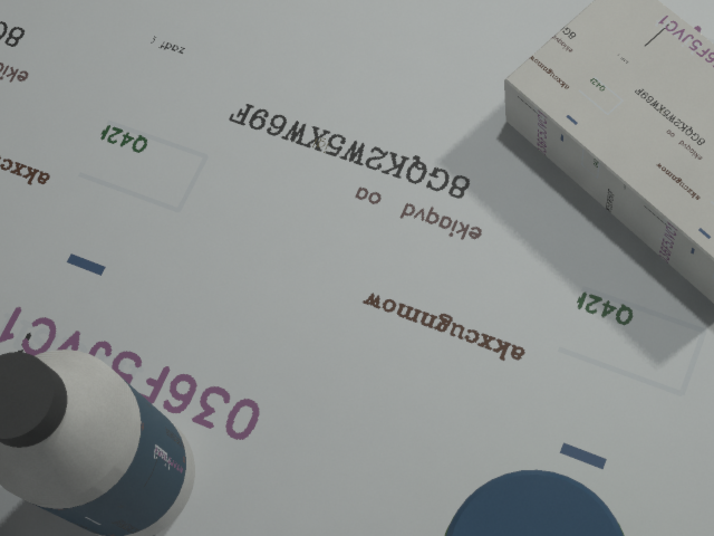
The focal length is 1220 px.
| lens-to-box near [678, 143] distance (inches) | 20.2 |
| nearest to cam (point [676, 154]|the bottle near [80, 442]) | bottle near [80, 442] |
| direct distance the bottle near [80, 442]–the box near [678, 143] (inches) | 10.7 |
| less depth (point [457, 64] vs point [502, 518]) | point [502, 518] |
| point [446, 510] depth (inches) | 20.1 |
| point [667, 232] z distance from camera (inches) | 20.1 |
